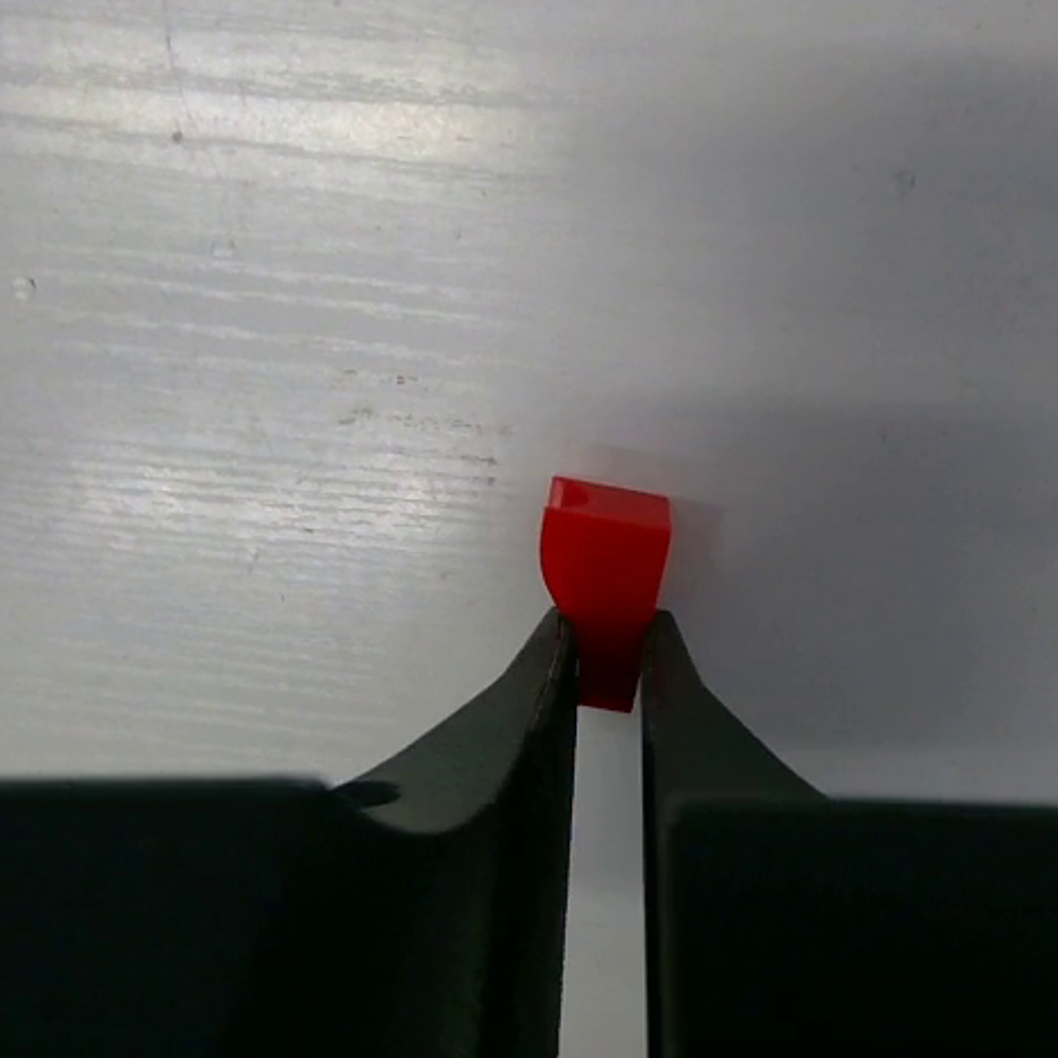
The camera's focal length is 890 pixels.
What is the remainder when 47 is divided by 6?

The remainder is 5

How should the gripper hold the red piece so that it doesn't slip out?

Keep a firm, even squeeze on its two opposite sides and lift it slowly.

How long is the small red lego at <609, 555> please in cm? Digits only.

2.8

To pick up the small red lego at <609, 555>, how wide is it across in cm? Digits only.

1.7

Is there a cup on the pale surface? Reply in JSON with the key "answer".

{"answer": "no"}

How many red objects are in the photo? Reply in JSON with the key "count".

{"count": 1}

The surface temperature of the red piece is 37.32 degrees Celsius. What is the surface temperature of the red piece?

The red piece's surface temperature is 37.32 degrees Celsius.

